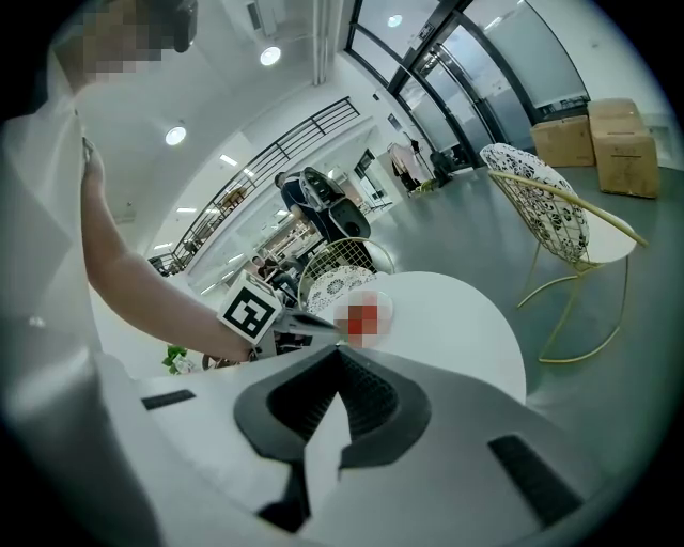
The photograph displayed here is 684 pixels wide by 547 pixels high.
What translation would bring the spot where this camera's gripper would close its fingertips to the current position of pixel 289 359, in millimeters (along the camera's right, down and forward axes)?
(-23, -1, -23)

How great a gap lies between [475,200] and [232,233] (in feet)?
18.56

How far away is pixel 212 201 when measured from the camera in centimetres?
398.4

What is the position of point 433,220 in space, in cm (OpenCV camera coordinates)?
(144.5, -77.1, 229.2)

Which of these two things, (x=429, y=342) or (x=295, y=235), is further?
(x=295, y=235)

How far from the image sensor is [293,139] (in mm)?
3817

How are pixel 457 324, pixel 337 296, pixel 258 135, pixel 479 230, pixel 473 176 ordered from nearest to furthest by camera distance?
pixel 457 324, pixel 337 296, pixel 479 230, pixel 473 176, pixel 258 135

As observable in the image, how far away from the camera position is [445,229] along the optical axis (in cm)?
190.8

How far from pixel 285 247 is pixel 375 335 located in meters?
4.61

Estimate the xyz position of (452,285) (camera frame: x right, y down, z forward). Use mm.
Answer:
(199, 29, 256)

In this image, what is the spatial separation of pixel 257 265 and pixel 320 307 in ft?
10.52

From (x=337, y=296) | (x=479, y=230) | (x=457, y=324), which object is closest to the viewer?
(x=457, y=324)

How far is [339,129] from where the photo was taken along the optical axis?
3700 mm

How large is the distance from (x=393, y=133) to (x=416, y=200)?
1994mm

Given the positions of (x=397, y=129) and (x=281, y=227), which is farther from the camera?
(x=281, y=227)

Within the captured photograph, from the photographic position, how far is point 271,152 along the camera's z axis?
150.15 inches

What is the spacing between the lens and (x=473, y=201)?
1848 millimetres

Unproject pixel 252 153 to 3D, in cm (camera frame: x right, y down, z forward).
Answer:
(-262.2, -343.8, 381.6)

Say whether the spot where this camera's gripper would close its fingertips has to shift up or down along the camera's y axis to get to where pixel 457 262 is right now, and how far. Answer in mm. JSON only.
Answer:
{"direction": "up", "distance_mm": 123}

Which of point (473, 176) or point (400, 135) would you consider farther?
point (400, 135)

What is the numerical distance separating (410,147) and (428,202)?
145.5 centimetres

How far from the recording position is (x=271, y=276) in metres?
2.93

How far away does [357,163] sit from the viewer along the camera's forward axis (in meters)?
5.11

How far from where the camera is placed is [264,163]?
3.96m

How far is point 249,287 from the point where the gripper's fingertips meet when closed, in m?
0.17

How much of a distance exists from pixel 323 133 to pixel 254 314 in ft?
17.73

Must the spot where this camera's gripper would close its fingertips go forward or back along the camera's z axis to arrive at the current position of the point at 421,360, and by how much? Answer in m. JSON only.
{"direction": "forward", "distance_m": 0.086}
